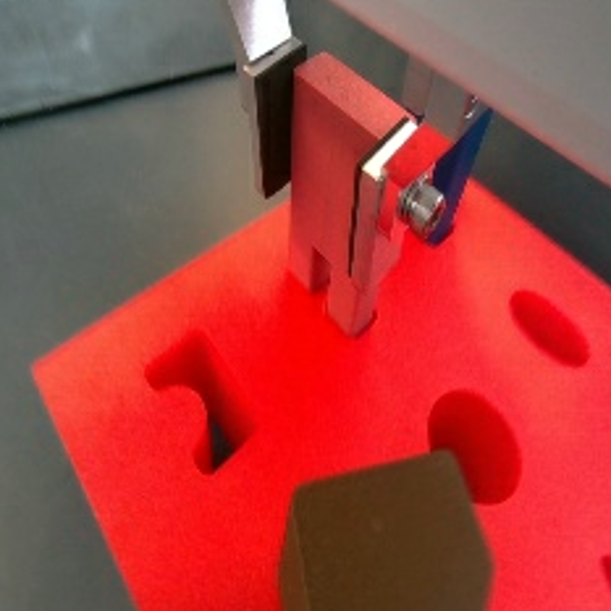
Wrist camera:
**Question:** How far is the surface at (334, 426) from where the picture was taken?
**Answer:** ~15.1 centimeters

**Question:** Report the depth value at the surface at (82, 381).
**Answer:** ~14.7 centimeters

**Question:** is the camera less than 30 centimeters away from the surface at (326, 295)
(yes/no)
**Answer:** yes

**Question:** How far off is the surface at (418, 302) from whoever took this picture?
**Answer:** ~18.8 centimeters

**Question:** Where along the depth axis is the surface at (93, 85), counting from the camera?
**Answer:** ~32.2 centimeters

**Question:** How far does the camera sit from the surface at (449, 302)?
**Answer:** ~19.1 centimeters

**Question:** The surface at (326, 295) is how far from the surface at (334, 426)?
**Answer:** ~4.9 centimeters

